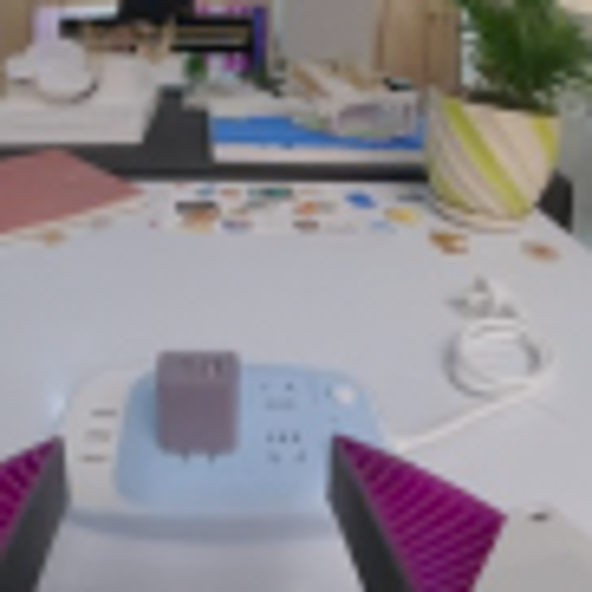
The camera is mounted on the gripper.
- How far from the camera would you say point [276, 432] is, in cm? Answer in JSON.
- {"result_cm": 29.4}
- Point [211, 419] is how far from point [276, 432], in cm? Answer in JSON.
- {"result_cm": 4.3}
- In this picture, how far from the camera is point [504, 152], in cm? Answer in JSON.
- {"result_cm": 58.9}
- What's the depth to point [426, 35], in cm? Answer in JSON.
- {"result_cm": 529.4}
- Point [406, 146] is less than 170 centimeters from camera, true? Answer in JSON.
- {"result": true}
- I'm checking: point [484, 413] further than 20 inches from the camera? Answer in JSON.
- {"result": false}
